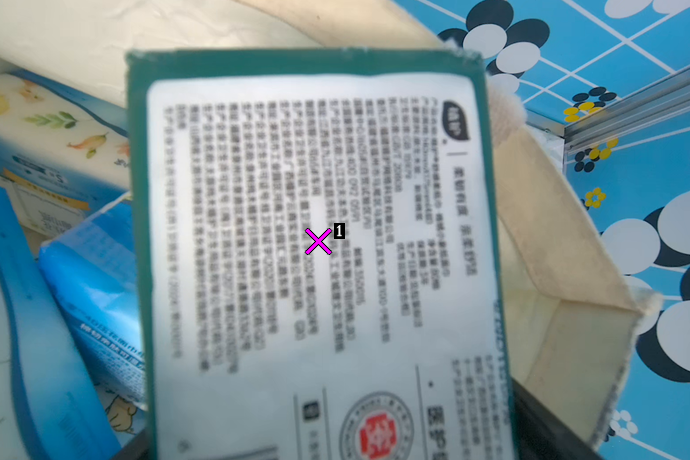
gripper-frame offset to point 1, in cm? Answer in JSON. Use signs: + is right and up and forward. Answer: {"right_cm": -0.6, "up_cm": 5.7, "forward_cm": -0.8}
